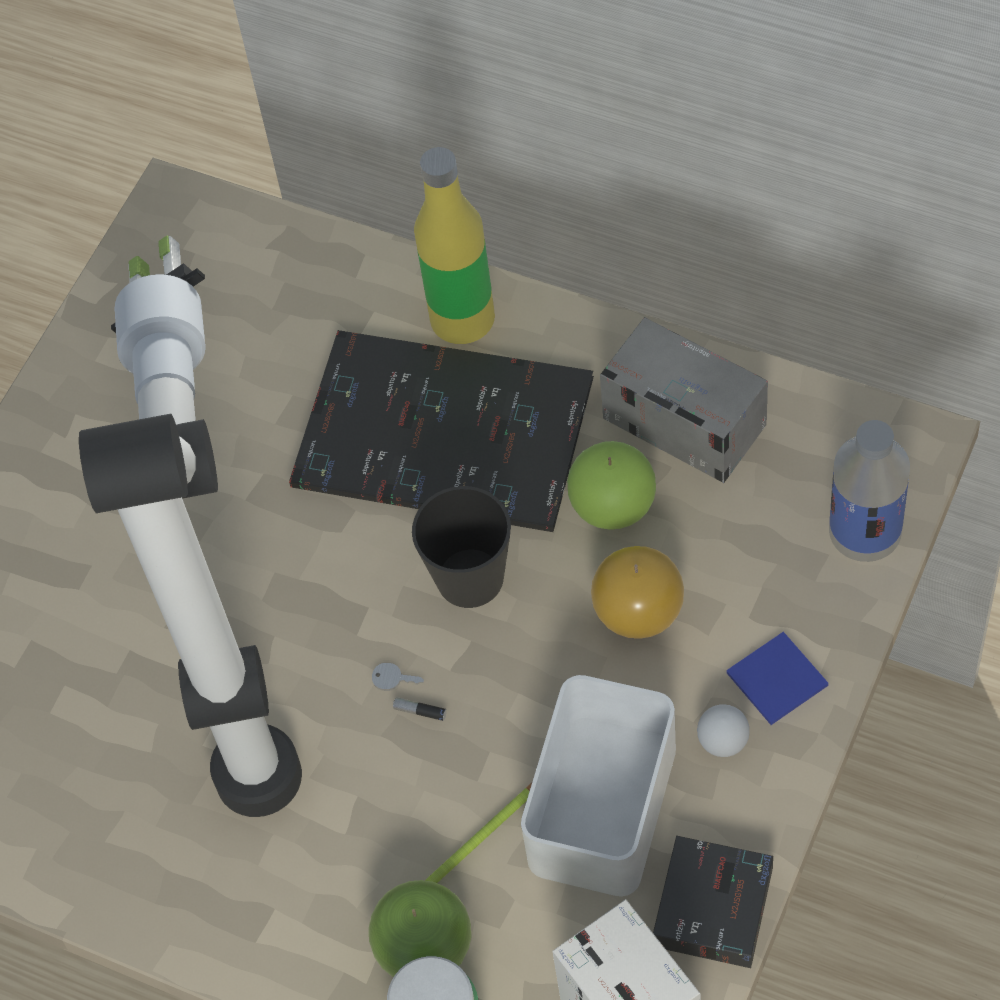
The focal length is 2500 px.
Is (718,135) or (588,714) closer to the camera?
(588,714)

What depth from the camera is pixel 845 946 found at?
2.906m

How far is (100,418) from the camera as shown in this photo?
2264 mm

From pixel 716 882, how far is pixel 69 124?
6.618 ft

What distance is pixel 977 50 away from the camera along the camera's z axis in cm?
209.5

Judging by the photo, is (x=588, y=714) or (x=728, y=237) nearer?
(x=588, y=714)

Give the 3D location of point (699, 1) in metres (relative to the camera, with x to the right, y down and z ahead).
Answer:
(0.175, -0.438, 2.193)

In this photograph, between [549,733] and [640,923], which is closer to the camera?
[640,923]

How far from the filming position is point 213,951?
199.9 cm

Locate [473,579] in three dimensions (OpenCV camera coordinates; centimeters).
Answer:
(-2.2, 6.6, 207.5)

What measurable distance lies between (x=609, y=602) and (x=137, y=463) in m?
0.580

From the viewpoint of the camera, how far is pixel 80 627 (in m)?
2.157

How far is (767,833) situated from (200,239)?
795mm

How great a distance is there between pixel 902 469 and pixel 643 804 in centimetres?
34.6

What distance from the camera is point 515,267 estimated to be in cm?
268.9

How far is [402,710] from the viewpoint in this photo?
2087mm

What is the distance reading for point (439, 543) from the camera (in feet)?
7.010
